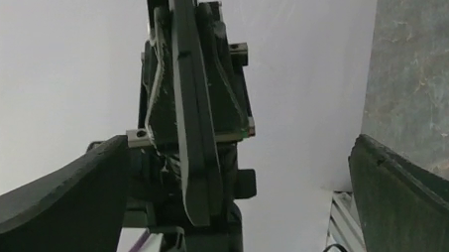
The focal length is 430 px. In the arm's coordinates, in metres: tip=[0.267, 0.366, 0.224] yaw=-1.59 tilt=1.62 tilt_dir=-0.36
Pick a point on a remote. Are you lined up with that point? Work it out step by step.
Remote: pixel (181, 82)
Going straight down, the gripper lands at: (240, 142)
Gap right in the image: about 0.004 m
Gap up in the image: about 0.029 m
Image right, in the arm's axes = (cos(yaw), sin(yaw)) = (cos(-1.59), sin(-1.59)) = (-0.019, -1.000)
Image up, in the arm's axes = (-sin(yaw), cos(yaw)) = (1.000, -0.019)
Move = gap right * image right + gap up * image up = 0.004 * (-0.019, -1.000) + 0.029 * (1.000, -0.019) = (0.029, -0.005) m
New position = tip + move = (0.267, 0.366) + (0.029, -0.005) = (0.296, 0.361) m
Distance to move = sqrt(0.029^2 + (-0.005)^2) = 0.029 m
Lined up (within 0.02 m)? 0.029 >= 0.02, so no
